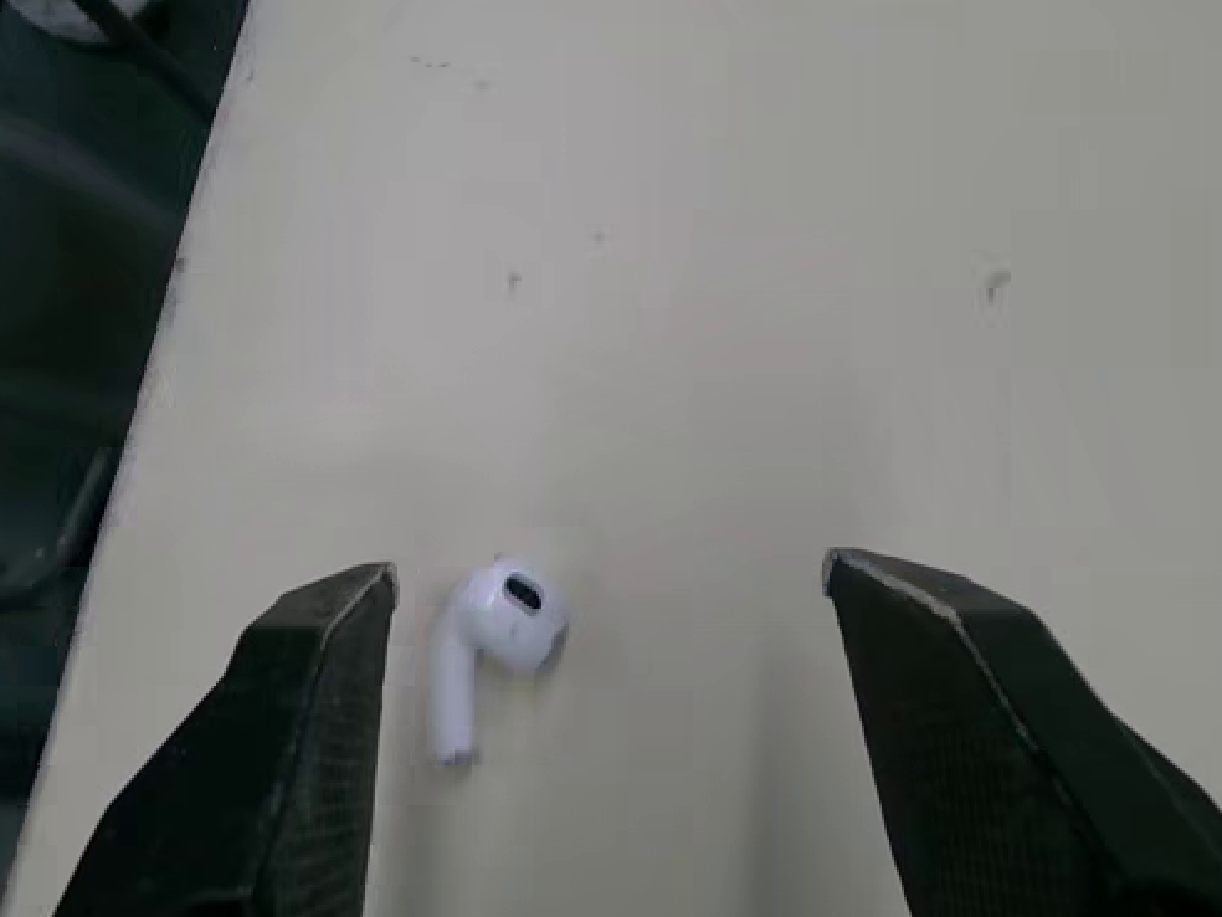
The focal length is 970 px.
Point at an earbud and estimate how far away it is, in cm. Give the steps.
Position in the image: (497, 627)
Edge pixels: (430, 713), (542, 574)
Apparent size = sqrt((542 - 430)^2 + (713 - 574)^2) = 179 px
Physical size: about 2.8 cm
Depth = focal length * physical size / apparent size = 970 * 2.8 / 179 = 15.2 cm
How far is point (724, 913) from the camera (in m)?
0.147
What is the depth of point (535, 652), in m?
0.147
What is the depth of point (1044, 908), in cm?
6.3
